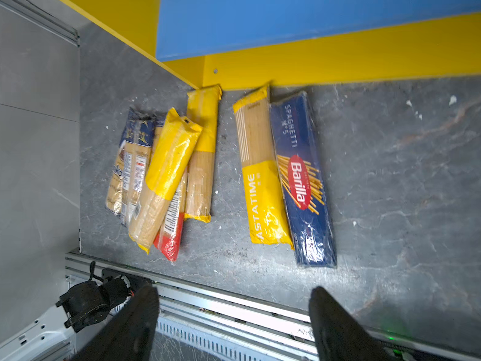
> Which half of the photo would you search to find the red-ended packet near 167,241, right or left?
Left
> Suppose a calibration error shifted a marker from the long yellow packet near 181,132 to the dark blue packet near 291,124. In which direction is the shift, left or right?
Right
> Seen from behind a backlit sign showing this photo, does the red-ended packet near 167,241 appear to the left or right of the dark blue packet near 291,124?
Right
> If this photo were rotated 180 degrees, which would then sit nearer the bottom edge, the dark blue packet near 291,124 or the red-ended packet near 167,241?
The dark blue packet
